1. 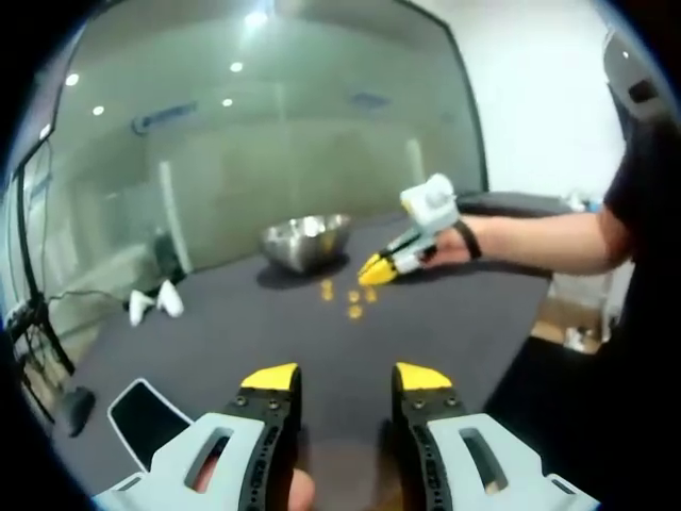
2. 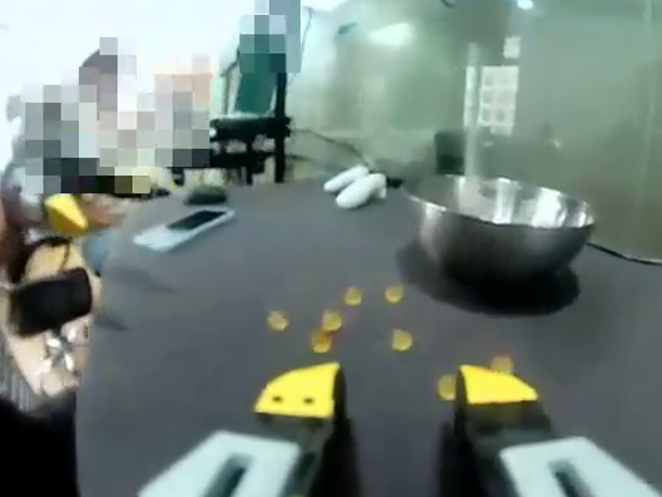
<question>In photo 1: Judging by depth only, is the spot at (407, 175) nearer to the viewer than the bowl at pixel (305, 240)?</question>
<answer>no</answer>
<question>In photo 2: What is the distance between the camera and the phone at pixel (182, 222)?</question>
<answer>467 mm</answer>
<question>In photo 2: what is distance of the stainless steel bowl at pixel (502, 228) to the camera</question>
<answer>197 mm</answer>
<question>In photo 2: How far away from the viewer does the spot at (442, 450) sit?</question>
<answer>132 mm</answer>
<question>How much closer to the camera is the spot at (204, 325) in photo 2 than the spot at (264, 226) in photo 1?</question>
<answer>479 mm</answer>
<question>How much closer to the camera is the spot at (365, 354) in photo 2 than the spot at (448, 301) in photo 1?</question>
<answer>65 mm</answer>
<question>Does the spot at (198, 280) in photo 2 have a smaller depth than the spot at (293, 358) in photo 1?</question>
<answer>no</answer>
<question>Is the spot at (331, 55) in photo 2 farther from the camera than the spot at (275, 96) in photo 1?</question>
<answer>yes</answer>
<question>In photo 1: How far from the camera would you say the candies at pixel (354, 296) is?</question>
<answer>332 mm</answer>
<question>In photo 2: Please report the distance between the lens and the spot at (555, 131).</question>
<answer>454 mm</answer>
